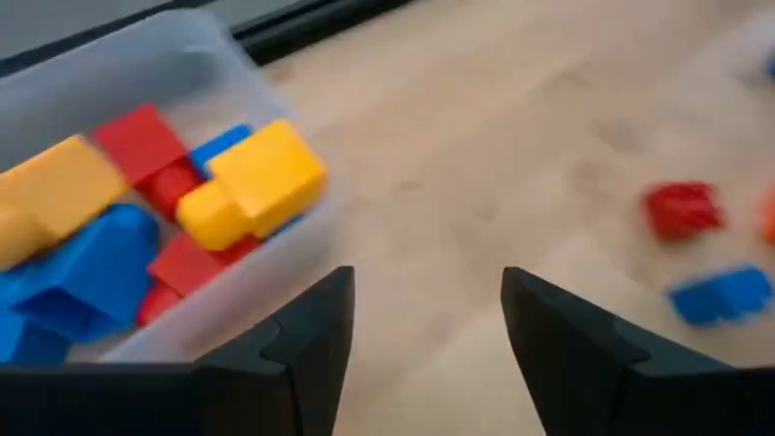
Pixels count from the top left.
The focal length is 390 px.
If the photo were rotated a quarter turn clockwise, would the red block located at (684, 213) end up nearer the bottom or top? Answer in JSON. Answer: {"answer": "bottom"}
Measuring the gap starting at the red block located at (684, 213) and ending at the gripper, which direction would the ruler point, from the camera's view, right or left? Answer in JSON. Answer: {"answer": "left"}
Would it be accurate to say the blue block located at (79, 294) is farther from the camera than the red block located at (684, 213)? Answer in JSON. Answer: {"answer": "no"}
